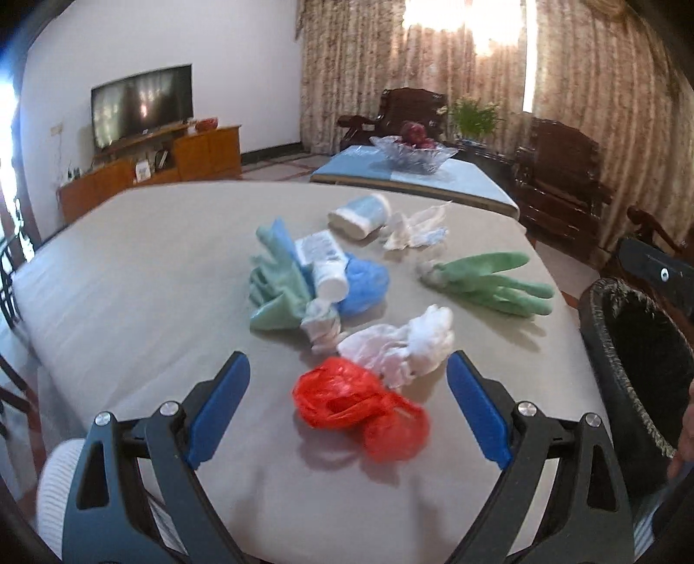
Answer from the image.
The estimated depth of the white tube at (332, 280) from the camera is 21.3 cm.
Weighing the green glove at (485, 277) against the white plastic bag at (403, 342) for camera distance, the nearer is the white plastic bag.
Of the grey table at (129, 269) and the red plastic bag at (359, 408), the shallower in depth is the red plastic bag.
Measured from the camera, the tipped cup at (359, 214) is 36.7 cm away.
